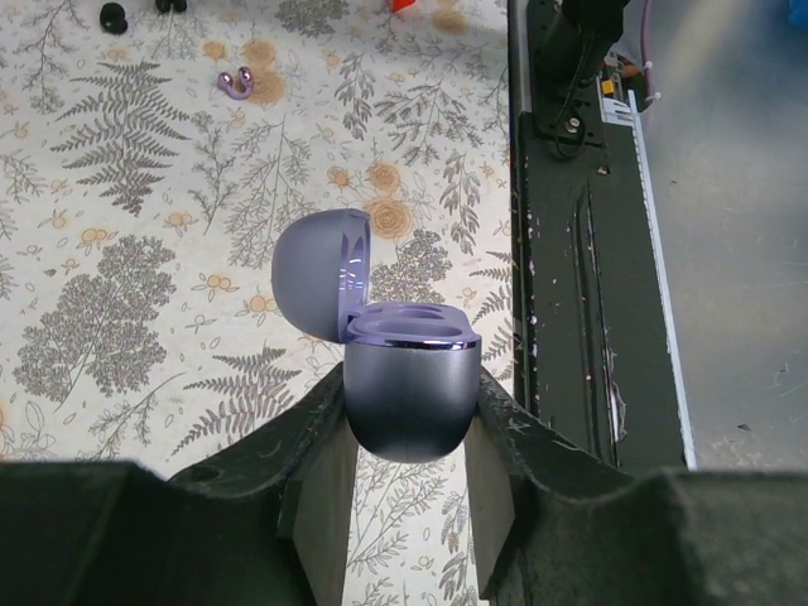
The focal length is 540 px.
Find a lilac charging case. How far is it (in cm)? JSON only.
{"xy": [410, 360], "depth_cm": 9.9}
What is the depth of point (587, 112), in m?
0.54
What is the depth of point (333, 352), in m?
0.39
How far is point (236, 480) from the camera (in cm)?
7.1
